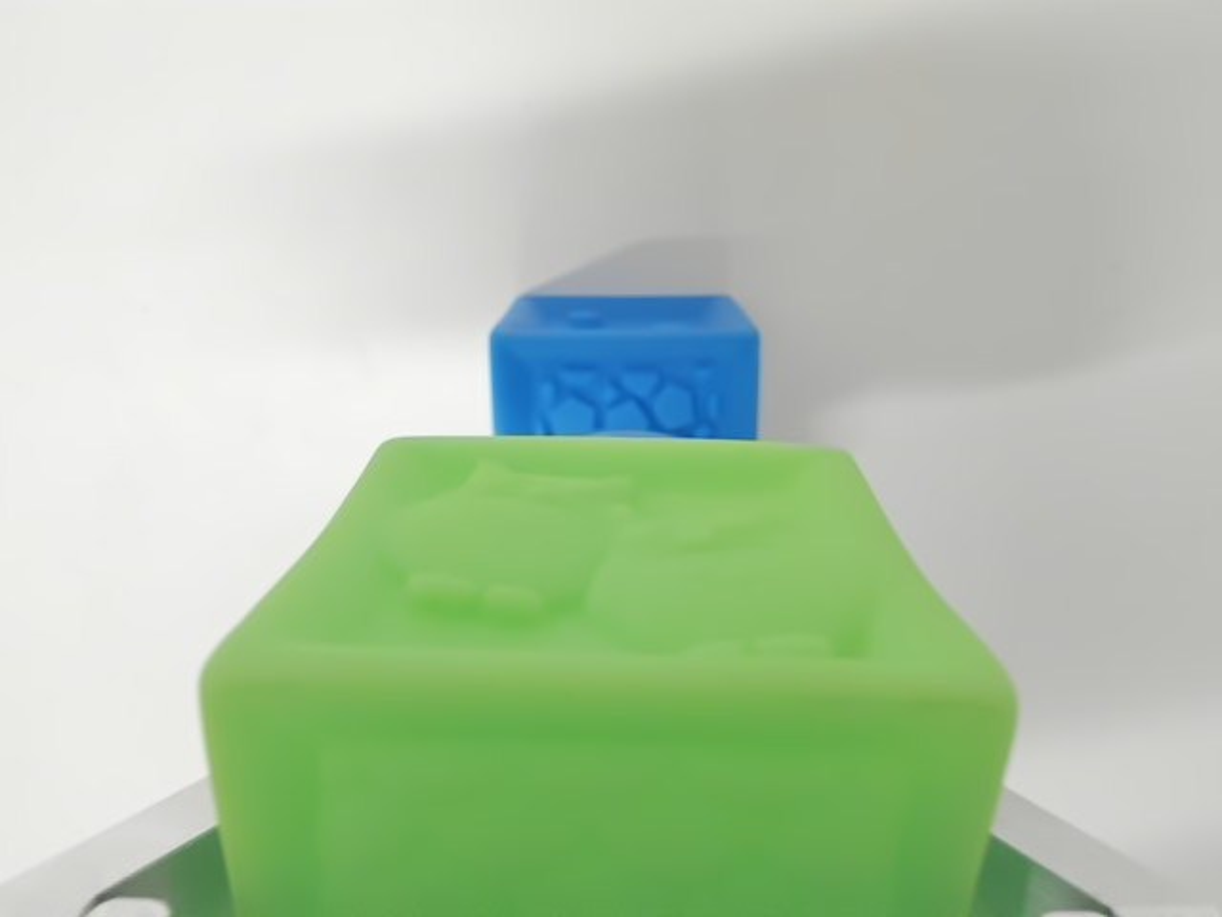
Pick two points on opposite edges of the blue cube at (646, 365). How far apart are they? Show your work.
True size ≈ 5.4 cm
Endpoints: (491, 364), (758, 367)
Apparent size = √((758 − 491)² + (367 − 364)²) = 267 px
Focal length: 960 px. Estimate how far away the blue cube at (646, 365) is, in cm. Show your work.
Depth = focal length × true size ÷ apparent size = 960 × 5.4 ÷ 267 = 19.4 cm
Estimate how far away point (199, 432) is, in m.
0.25
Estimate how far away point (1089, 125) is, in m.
0.23
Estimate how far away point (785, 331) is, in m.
0.24
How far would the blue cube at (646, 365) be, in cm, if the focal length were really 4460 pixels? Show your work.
Depth = focal length × true size ÷ apparent size = 4460 × 5.4 ÷ 267 = 90.2 cm
